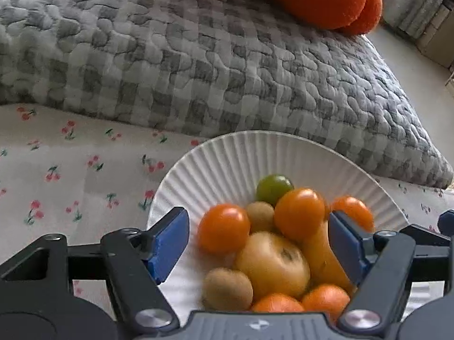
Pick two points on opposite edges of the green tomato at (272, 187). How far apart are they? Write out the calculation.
Physical span: about 2.6 cm
Opposite edges: (258, 200), (286, 176)
Span in the image = sqrt((286 - 258)^2 + (200 - 176)^2) = 37 px
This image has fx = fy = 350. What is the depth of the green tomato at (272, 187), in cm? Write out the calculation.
Distance from the camera = focal length * physical span / span in the image = 350 * 2.6 / 37 = 24.6 cm
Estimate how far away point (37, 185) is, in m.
0.212
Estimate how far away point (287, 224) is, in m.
0.225
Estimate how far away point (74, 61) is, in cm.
24.7
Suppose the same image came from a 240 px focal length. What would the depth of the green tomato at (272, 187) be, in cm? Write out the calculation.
Distance from the camera = focal length * physical span / span in the image = 240 * 2.6 / 37 = 16.9 cm
